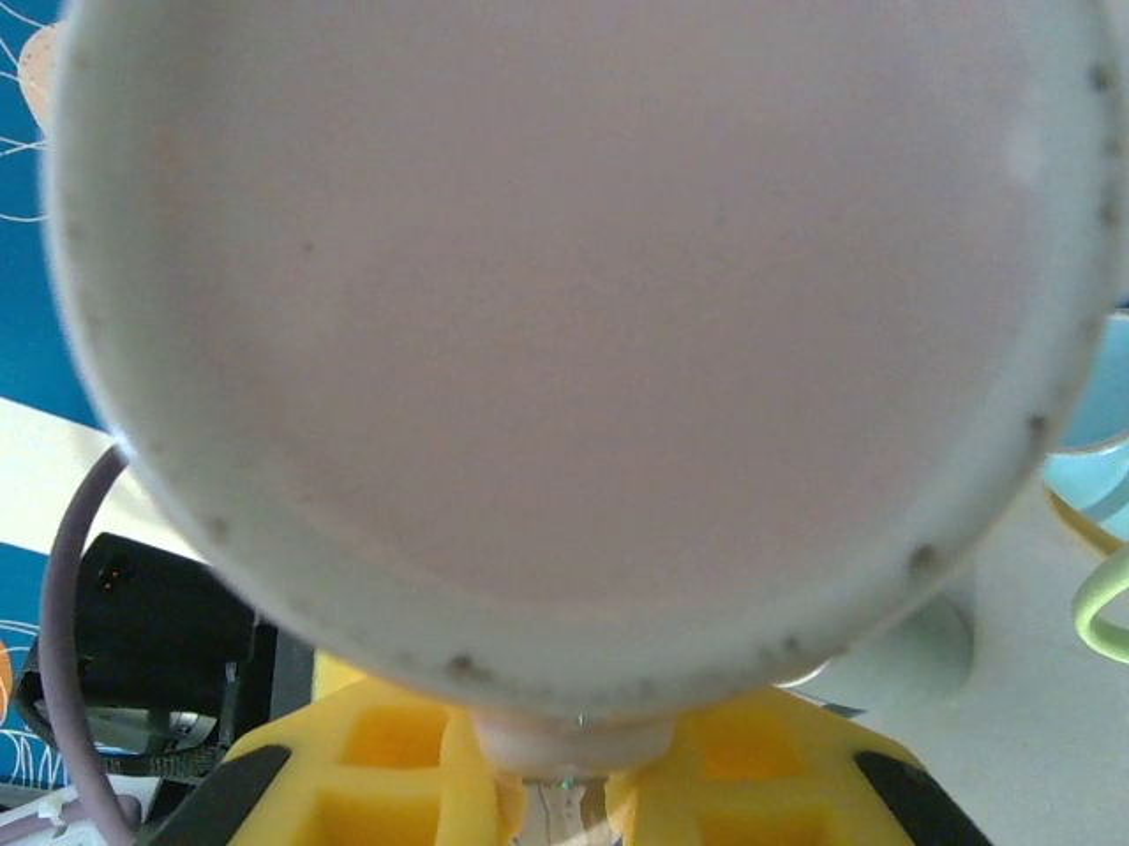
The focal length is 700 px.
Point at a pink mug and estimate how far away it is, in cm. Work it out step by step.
Position in the image: (583, 337)
Endpoints: (87, 387), (1078, 387)
Apparent span = 1078 - 87 = 991 px
Real span: about 7.7 cm
Depth = focal length * real span / apparent span = 700 * 7.7 / 991 = 5.4 cm
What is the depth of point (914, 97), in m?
0.06
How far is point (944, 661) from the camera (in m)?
0.34
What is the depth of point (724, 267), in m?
0.06
